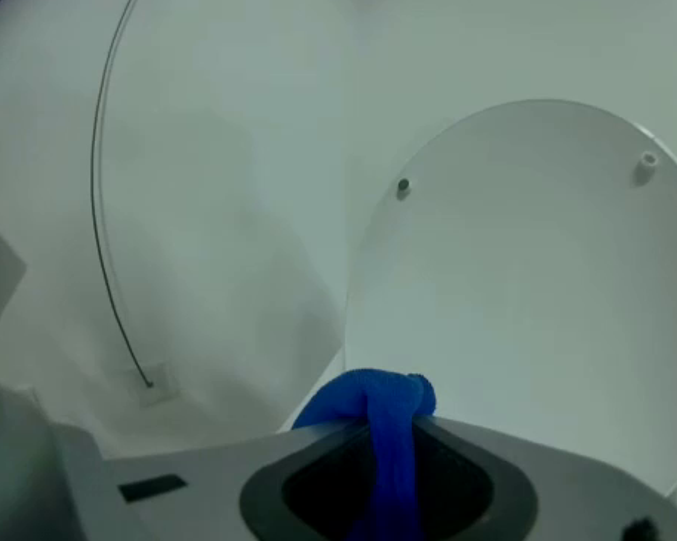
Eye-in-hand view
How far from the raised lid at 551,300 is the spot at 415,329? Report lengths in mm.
about 130 millimeters
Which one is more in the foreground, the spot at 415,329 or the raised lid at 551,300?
the raised lid at 551,300
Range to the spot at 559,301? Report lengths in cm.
about 11.9 centimeters
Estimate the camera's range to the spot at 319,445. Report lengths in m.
about 0.065 meters
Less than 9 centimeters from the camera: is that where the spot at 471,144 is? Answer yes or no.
no
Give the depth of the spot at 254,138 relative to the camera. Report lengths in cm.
about 57.9 centimeters
